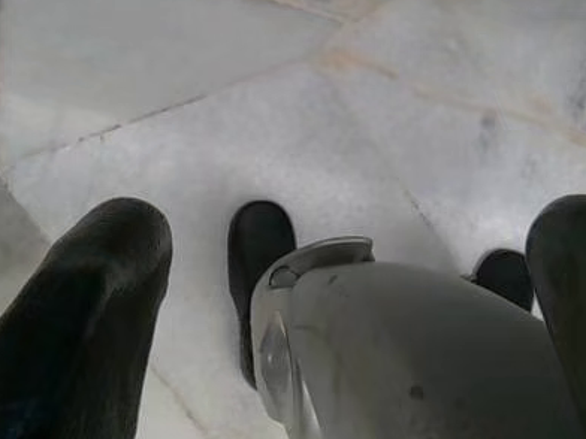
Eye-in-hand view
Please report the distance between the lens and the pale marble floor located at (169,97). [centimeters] about 58.6 centimeters
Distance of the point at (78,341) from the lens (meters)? about 0.064 meters
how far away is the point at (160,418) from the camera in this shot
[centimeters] about 59.9 centimeters
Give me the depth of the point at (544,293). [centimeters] about 9.7 centimeters
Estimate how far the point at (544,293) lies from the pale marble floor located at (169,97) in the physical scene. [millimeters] about 530 millimeters
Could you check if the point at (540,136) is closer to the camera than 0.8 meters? yes
